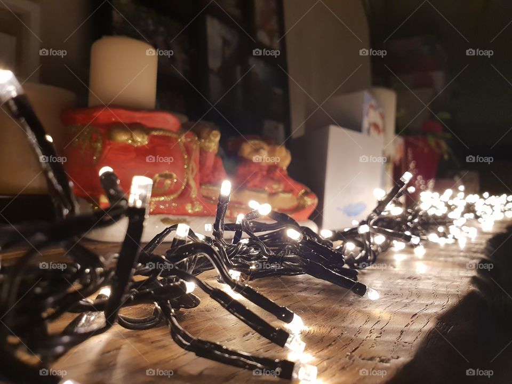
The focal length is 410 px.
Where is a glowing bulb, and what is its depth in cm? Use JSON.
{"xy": [140, 192], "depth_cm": 13.3}
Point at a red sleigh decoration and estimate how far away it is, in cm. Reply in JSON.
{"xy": [171, 165], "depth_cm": 29.6}
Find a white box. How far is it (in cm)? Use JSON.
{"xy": [339, 173], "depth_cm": 42.9}
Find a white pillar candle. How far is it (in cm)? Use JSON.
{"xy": [122, 73], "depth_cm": 29.1}
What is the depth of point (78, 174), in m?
0.28
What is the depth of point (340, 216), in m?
0.43
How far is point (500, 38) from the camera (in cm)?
53.2
